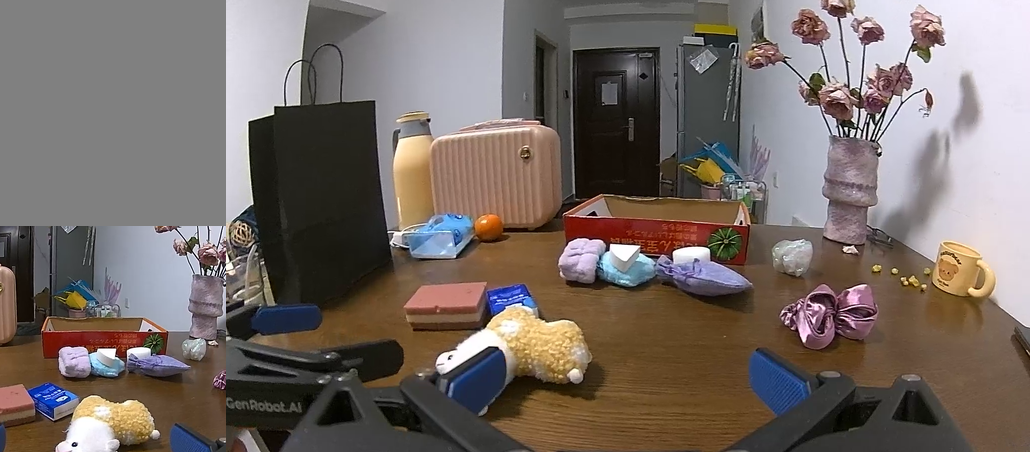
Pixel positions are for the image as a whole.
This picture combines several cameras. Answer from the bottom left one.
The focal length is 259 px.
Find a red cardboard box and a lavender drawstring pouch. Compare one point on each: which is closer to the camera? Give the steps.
Red cardboard box: pixel (103, 339), depth ≈ 64.3 cm
Lavender drawstring pouch: pixel (156, 365), depth ≈ 51.9 cm
Comparison: 51.9 < 64.3
Closer: lavender drawstring pouch
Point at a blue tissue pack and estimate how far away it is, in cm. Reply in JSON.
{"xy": [53, 401], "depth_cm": 37.9}
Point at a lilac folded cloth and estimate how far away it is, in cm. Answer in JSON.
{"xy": [73, 365], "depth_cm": 50.5}
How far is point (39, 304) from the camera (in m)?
4.612
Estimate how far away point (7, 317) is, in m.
0.719
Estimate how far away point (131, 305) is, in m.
2.151
